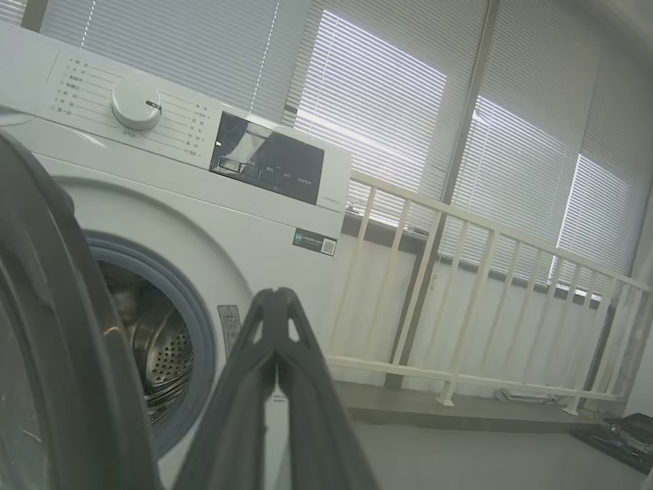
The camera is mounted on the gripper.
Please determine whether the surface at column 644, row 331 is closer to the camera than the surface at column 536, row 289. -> no
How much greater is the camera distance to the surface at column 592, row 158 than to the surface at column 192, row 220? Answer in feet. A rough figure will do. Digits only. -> 6
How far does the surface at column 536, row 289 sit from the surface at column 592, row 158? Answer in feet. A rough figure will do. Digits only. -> 3
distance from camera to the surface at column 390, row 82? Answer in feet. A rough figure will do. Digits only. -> 5
